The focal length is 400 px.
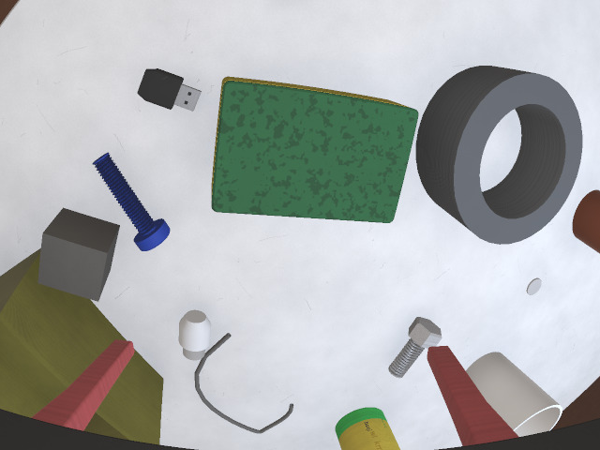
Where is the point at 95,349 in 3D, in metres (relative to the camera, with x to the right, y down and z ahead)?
(-0.133, 0.081, 0.227)

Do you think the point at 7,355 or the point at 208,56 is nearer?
the point at 208,56

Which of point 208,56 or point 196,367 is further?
point 196,367

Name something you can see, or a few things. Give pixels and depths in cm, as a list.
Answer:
- block (77, 253): 19.8 cm
- bolt (132, 205): 21.4 cm
- USB stick (167, 90): 20.0 cm
- plug (194, 334): 25.3 cm
- sponge (309, 152): 20.0 cm
- bin (52, 340): 19.1 cm

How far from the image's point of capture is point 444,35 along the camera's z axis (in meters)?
0.224

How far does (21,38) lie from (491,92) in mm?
270

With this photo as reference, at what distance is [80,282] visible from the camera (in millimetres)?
205

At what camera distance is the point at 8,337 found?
24.6 cm

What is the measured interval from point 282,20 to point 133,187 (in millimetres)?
131

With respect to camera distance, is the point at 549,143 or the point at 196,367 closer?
the point at 549,143

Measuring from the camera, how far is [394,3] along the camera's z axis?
0.689 feet

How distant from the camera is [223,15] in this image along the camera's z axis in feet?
0.643

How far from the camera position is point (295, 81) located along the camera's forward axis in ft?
0.722

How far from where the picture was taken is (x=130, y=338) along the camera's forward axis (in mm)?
271

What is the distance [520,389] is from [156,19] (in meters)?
0.406

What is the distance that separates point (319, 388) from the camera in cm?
33.2

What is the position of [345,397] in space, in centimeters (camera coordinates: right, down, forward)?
(4.2, 15.9, 34.5)

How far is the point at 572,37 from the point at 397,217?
0.680ft
